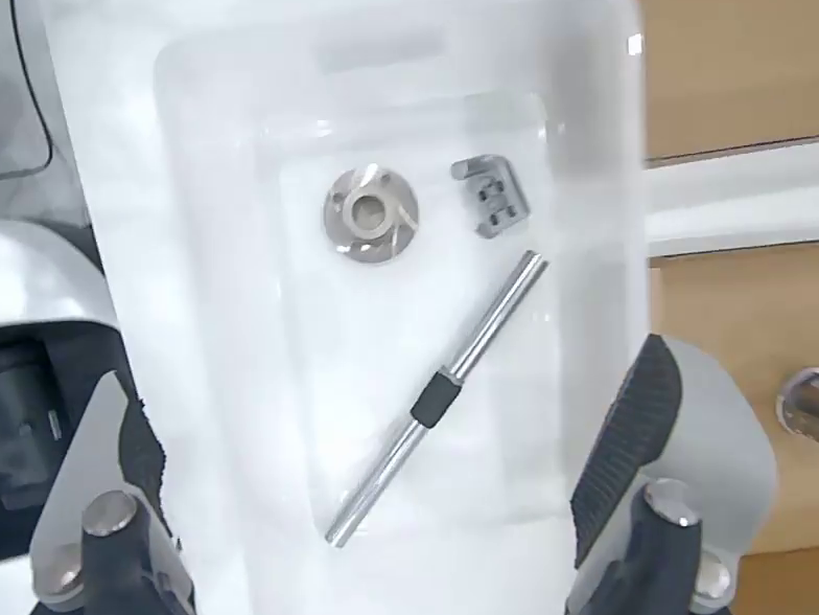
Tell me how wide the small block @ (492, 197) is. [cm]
about 3.0 cm
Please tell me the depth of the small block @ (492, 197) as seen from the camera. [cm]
about 29.9 cm
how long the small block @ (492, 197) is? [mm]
about 47 mm
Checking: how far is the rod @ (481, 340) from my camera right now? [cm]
about 31.4 cm
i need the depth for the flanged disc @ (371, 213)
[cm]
about 30.4 cm
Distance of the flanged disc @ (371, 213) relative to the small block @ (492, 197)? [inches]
about 2.9 in
